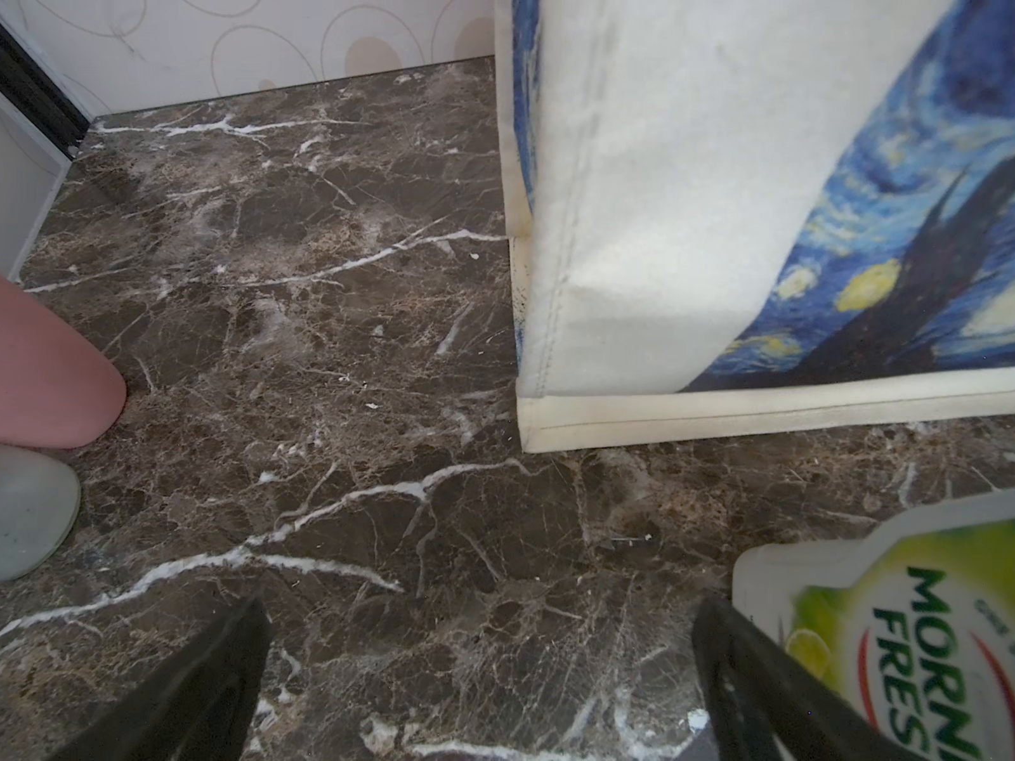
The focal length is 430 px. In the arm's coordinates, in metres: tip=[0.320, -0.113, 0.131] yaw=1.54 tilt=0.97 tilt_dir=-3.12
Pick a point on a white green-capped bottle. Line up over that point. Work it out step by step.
White green-capped bottle: at (929, 626)
Going straight down, the gripper lands at: (501, 623)
Error right in the picture ≈ 0.108 m
Error up in the picture ≈ -0.002 m
Picture right, in the arm's axes = (cos(yaw), sin(yaw)) = (cos(1.54), sin(1.54)) = (0.031, 1.000)
Picture up, in the arm's axes = (-sin(yaw), cos(yaw)) = (-1.000, 0.031)
Move = error right × picture right + error up × picture up = 0.108 × (0.031, 1.000) + (-0.002) × (-1.000, 0.031) = (0.005, 0.108) m
New position = tip + move = (0.320, -0.113) + (0.005, 0.108) = (0.325, -0.005) m
Distance to move = √(0.005² + 0.108²) = 0.108 m
Lined up before moving (within 0.02 m)? 0.108 ≥ 0.02, so no
